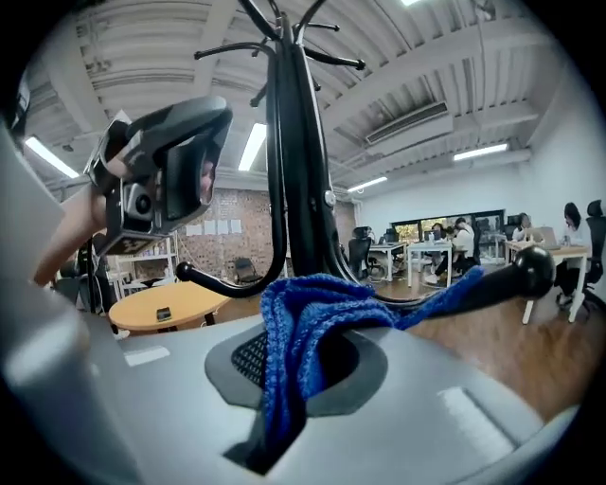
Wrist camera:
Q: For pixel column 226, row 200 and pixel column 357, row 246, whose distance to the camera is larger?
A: Pixel column 226, row 200.
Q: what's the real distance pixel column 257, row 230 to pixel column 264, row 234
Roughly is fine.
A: Around 0.2 metres.
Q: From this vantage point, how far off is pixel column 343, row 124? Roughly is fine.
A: Around 2.0 metres.
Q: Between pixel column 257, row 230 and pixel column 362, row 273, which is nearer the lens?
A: Pixel column 362, row 273.
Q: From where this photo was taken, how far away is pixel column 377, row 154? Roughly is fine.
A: Around 2.6 metres.
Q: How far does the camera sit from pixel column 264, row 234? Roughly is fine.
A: Around 3.3 metres.
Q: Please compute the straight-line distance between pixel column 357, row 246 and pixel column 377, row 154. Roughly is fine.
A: Around 2.1 metres.
